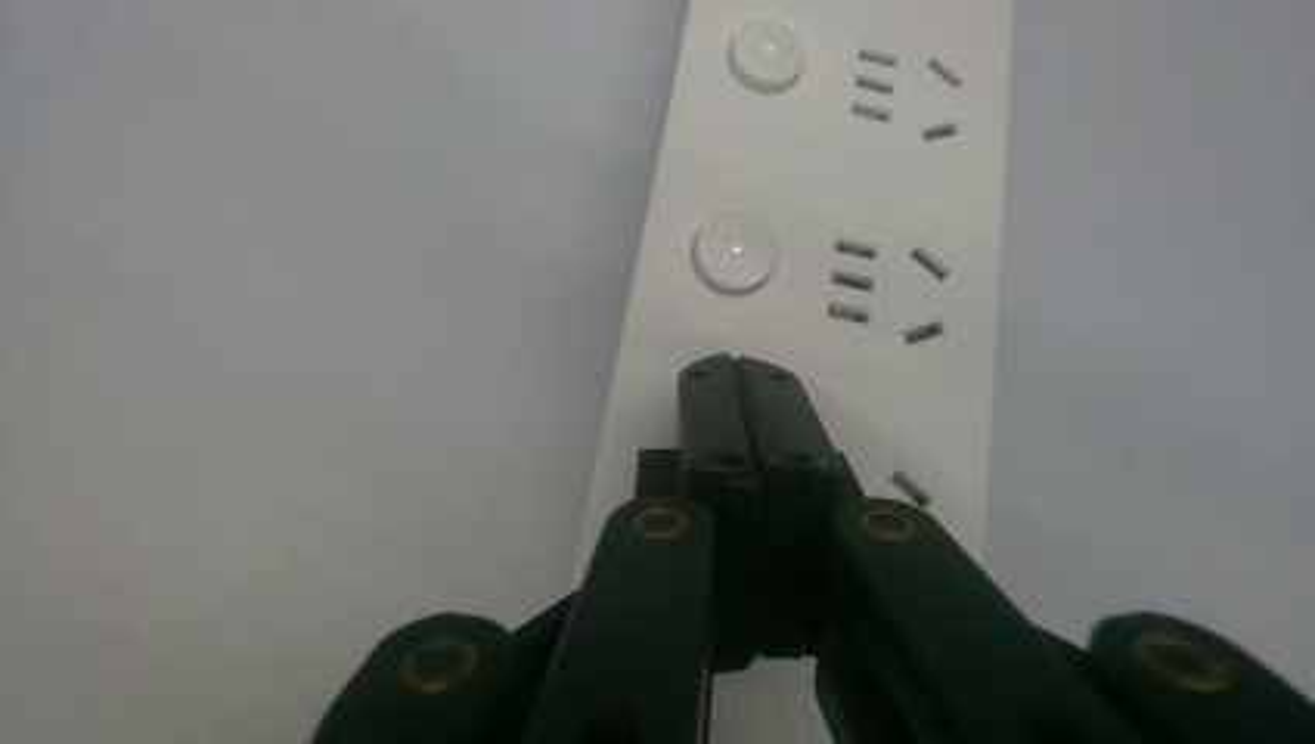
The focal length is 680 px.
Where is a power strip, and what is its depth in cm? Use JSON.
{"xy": [823, 199], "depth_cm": 13.2}
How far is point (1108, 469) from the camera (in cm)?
15.6
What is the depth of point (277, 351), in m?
0.136
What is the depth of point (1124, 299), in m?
0.168
